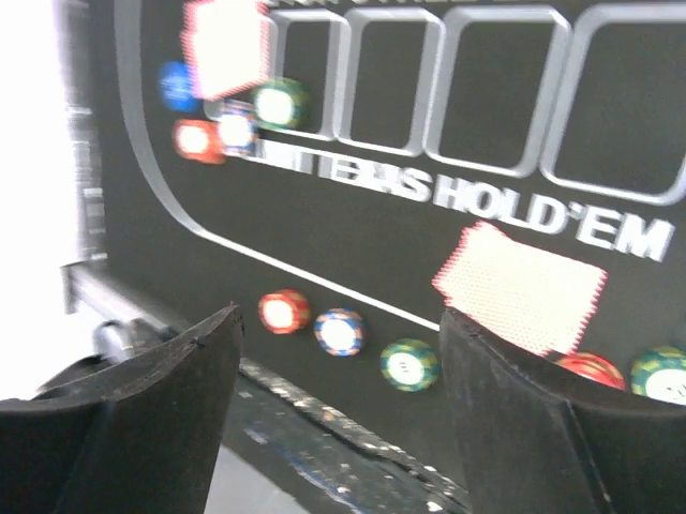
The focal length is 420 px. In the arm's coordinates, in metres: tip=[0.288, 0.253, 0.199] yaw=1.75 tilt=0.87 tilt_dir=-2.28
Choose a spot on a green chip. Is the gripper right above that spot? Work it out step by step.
Green chip: at (411, 366)
Spot straight below the gripper: (494, 243)
Error right in the image ≈ -0.052 m
Error up in the image ≈ -0.103 m
Image right, in the arm's axes = (cos(yaw), sin(yaw)) = (cos(1.75), sin(1.75)) = (-0.178, 0.984)
Image up, in the arm's axes = (-sin(yaw), cos(yaw)) = (-0.984, -0.178)
Move = error right × image right + error up × image up = -0.052 × (-0.178, 0.984) + (-0.103) × (-0.984, -0.178) = (0.111, -0.033) m
Target = tip + move = (0.288, 0.253) + (0.111, -0.033) = (0.399, 0.220) m
Distance to move = √(0.111² + (-0.033)²) = 0.116 m
Lined up (within 0.02 m)? 0.116 ≥ 0.02, so no
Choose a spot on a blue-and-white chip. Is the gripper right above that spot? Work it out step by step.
Blue-and-white chip: at (339, 327)
Spot straight below the gripper: (494, 243)
Error right in the image ≈ -0.119 m
Error up in the image ≈ -0.084 m
Image right, in the arm's axes = (cos(yaw), sin(yaw)) = (cos(1.75), sin(1.75)) = (-0.178, 0.984)
Image up, in the arm's axes = (-sin(yaw), cos(yaw)) = (-0.984, -0.178)
Move = error right × image right + error up × image up = -0.119 × (-0.178, 0.984) + (-0.084) × (-0.984, -0.178) = (0.104, -0.102) m
Target = tip + move = (0.288, 0.253) + (0.104, -0.102) = (0.392, 0.151) m
Distance to move = √(0.104² + (-0.102)²) = 0.146 m
Lined up (within 0.02 m)? 0.146 ≥ 0.02, so no
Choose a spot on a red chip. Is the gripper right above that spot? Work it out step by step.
Red chip: at (284, 310)
Spot straight below the gripper: (494, 243)
Error right in the image ≈ -0.182 m
Error up in the image ≈ -0.082 m
Image right, in the arm's axes = (cos(yaw), sin(yaw)) = (cos(1.75), sin(1.75)) = (-0.178, 0.984)
Image up, in the arm's axes = (-sin(yaw), cos(yaw)) = (-0.984, -0.178)
Move = error right × image right + error up × image up = -0.182 × (-0.178, 0.984) + (-0.082) × (-0.984, -0.178) = (0.113, -0.164) m
Target = tip + move = (0.288, 0.253) + (0.113, -0.164) = (0.401, 0.089) m
Distance to move = √(0.113² + (-0.164)²) = 0.199 m
Lined up (within 0.02 m)? 0.199 ≥ 0.02, so no
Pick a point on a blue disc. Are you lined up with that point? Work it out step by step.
Blue disc: at (175, 75)
Spot straight below the gripper: (494, 243)
Error right in the image ≈ -0.330 m
Error up in the image ≈ 0.140 m
Image right, in the arm's axes = (cos(yaw), sin(yaw)) = (cos(1.75), sin(1.75)) = (-0.178, 0.984)
Image up, in the arm's axes = (-sin(yaw), cos(yaw)) = (-0.984, -0.178)
Move = error right × image right + error up × image up = -0.330 × (-0.178, 0.984) + 0.140 × (-0.984, -0.178) = (-0.079, -0.350) m
Target = tip + move = (0.288, 0.253) + (-0.079, -0.350) = (0.209, -0.097) m
Distance to move = √((-0.079)² + (-0.350)²) = 0.359 m
Lined up (within 0.02 m)? 0.359 ≥ 0.02, so no
